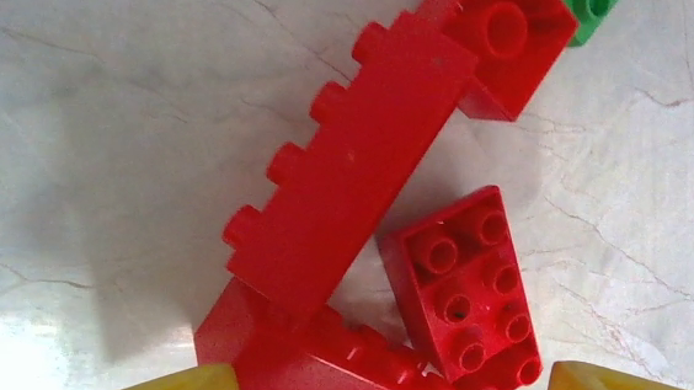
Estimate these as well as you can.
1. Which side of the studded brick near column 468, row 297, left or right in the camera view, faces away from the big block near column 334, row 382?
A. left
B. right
B
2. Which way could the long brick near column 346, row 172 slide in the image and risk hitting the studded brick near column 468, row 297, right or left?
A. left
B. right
B
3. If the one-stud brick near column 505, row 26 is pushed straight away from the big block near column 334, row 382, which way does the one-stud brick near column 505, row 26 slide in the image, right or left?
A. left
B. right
B
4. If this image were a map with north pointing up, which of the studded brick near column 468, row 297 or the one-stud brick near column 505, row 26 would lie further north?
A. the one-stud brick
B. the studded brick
A
